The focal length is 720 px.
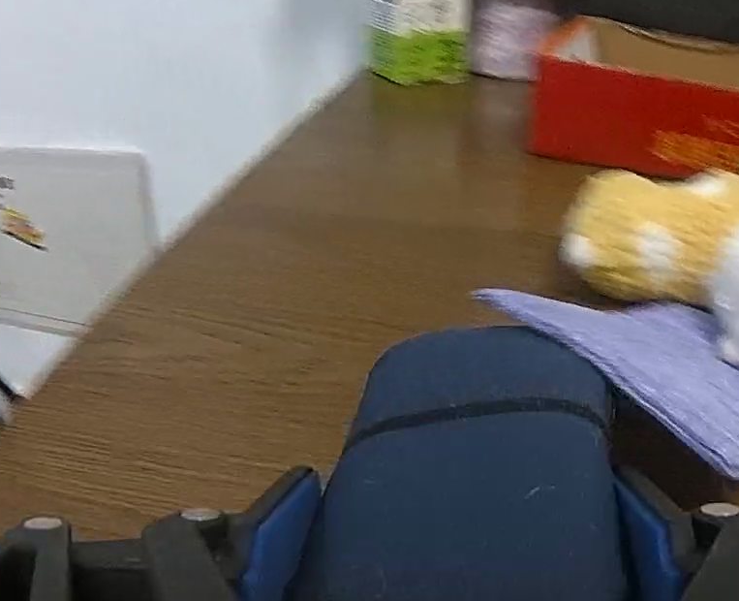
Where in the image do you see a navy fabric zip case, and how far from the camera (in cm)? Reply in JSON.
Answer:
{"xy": [467, 490], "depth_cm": 12.2}

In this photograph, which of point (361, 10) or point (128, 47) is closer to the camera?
point (361, 10)

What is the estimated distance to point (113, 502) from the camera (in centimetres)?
22.0

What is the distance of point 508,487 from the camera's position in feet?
0.395

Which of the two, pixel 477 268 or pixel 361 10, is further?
pixel 361 10

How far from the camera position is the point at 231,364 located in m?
0.285

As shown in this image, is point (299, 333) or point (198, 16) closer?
point (299, 333)

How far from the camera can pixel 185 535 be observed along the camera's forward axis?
0.313ft

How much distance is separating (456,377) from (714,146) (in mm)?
363

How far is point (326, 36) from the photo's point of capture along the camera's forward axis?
831 millimetres

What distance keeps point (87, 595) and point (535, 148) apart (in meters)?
0.446

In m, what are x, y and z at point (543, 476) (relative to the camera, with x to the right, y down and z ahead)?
(0.030, 0.031, 0.121)

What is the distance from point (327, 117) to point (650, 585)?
1.695ft

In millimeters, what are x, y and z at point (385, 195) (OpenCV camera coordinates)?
(9, -63, 430)

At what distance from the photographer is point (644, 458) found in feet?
0.747

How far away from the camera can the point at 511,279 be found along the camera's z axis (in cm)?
33.8

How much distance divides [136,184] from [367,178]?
2.118 ft

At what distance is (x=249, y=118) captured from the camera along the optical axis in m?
0.911
